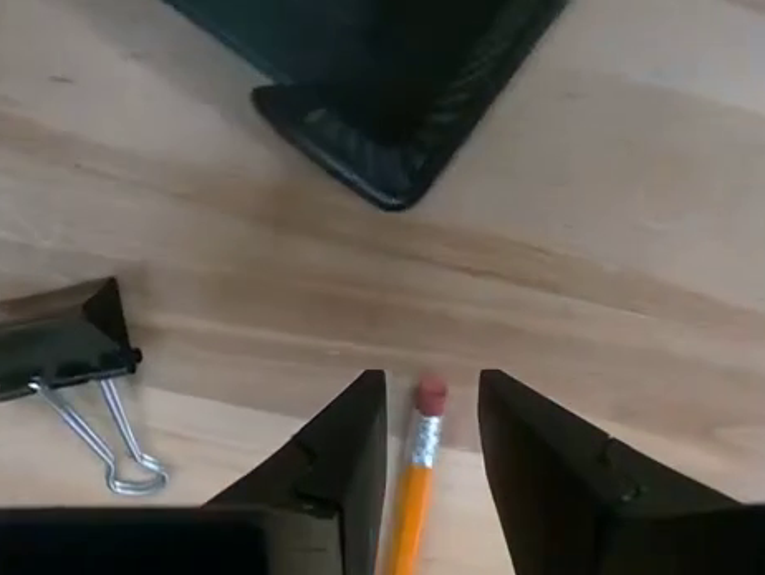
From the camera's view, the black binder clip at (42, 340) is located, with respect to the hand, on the left.
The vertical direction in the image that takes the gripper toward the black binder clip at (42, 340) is up.
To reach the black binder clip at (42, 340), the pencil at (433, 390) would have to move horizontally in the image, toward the left.
